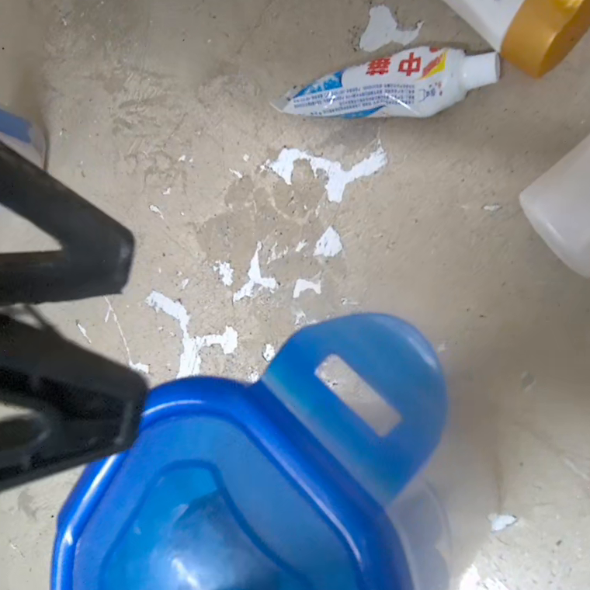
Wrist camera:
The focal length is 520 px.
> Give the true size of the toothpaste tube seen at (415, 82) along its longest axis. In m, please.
0.081 meters
